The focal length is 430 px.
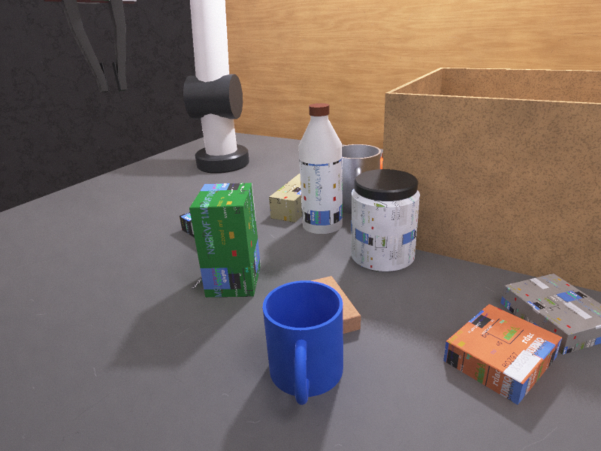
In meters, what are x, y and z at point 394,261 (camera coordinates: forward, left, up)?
(0.562, -0.123, -0.047)

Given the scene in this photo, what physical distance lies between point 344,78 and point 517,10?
1.313 feet

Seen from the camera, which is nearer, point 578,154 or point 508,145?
point 578,154

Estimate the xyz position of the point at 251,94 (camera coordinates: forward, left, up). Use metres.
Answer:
(1.247, 0.144, 0.383)

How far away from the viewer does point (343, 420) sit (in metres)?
0.373

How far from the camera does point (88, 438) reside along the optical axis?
36.9 centimetres

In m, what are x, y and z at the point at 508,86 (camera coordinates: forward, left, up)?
(0.704, -0.343, 0.230)

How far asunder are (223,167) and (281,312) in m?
0.596

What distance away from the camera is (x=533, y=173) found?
0.503m

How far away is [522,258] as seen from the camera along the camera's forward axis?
1.808ft

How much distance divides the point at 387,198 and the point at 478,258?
0.549 ft

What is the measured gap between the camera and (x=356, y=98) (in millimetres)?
1087

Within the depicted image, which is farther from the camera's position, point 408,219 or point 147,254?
point 147,254

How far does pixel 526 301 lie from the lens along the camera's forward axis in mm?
465

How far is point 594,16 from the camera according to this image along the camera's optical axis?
78.7cm

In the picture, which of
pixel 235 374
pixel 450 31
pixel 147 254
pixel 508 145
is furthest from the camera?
pixel 450 31

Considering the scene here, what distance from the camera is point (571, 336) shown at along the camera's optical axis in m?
0.419

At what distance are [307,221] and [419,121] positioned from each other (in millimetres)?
235

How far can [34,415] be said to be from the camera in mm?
394

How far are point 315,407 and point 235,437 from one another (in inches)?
2.94

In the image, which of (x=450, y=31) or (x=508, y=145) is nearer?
(x=508, y=145)

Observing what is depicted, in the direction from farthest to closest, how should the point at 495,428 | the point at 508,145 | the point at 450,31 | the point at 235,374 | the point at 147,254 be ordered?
the point at 450,31
the point at 147,254
the point at 508,145
the point at 235,374
the point at 495,428

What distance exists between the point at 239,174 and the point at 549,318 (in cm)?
68.8
